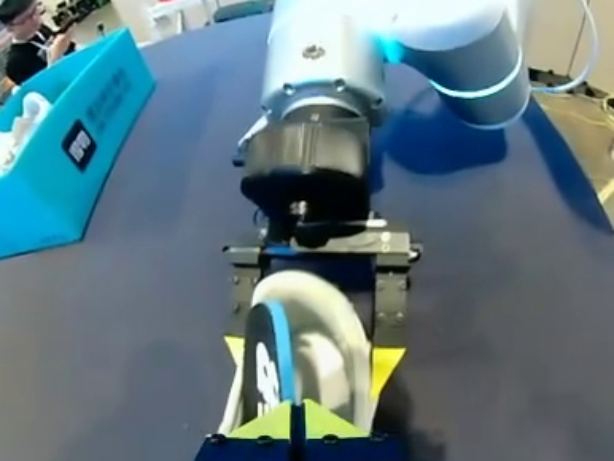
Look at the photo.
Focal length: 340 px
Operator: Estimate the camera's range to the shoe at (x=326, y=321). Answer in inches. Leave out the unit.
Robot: 5.6
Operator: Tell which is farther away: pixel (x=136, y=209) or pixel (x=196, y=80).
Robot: pixel (x=196, y=80)
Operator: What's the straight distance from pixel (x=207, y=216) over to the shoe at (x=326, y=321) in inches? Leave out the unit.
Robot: 9.3
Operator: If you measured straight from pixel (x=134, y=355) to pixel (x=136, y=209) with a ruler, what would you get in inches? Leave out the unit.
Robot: 7.2
